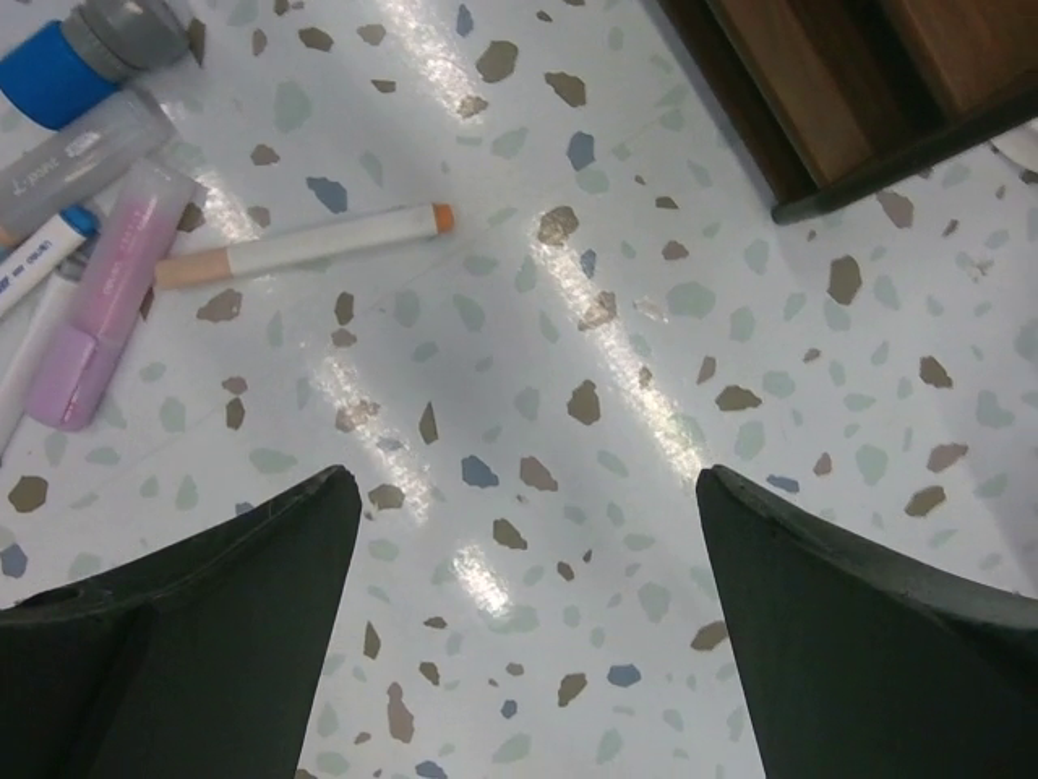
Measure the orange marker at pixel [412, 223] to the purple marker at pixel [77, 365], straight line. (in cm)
Roughly 14.7 centimetres in a straight line.
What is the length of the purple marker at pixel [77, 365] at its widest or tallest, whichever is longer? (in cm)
11.5 centimetres end to end.
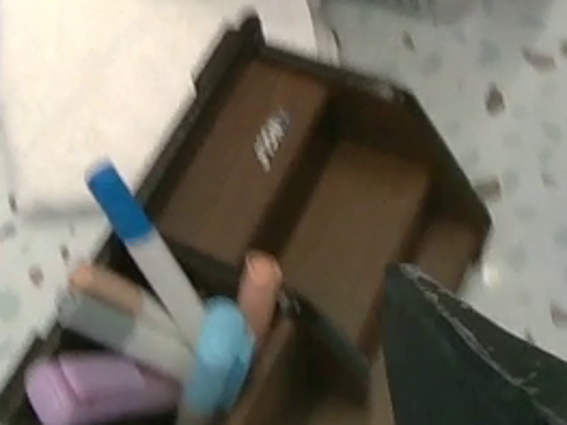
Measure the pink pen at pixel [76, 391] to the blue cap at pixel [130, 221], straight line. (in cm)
Roughly 6.1 centimetres in a straight line.
